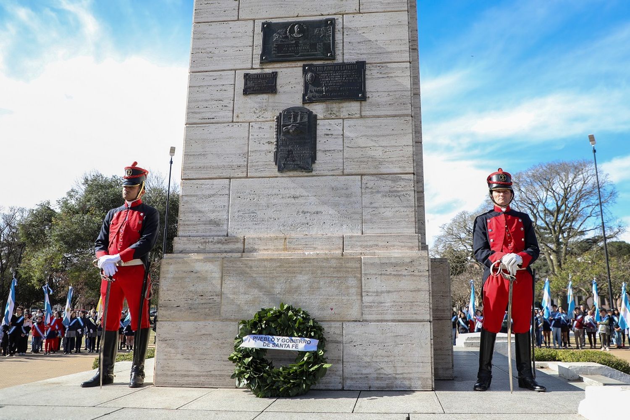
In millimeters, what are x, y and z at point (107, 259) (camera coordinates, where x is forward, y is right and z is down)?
(5742, -2455, 583)

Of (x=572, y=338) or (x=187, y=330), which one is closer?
(x=187, y=330)

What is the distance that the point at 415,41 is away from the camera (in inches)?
329

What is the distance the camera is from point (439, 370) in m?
6.47

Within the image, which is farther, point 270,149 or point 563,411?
point 270,149

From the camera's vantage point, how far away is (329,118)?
6.55m

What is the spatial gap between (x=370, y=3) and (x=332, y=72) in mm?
1182

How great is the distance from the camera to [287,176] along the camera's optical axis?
6438 millimetres

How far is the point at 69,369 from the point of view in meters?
13.5

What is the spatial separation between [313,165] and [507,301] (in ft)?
9.58

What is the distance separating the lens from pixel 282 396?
520 cm

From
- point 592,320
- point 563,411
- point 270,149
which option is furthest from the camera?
point 592,320

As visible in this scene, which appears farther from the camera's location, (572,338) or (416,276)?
(572,338)

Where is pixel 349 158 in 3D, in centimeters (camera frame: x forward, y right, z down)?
(639, 45, -68)

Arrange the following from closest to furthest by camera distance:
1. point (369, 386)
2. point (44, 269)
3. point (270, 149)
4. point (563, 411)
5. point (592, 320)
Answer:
point (563, 411) < point (369, 386) < point (270, 149) < point (592, 320) < point (44, 269)

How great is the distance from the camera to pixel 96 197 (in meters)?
32.4

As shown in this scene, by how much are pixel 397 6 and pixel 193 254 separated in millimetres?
4384

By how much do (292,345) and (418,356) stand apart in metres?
1.44

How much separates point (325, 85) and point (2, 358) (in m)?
18.1

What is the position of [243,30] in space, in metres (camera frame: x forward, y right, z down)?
(7.02, -1.03, -2.60)

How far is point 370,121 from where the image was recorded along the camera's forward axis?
6465 mm

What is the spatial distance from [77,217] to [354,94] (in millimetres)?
28803

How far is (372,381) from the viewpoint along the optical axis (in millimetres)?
5523
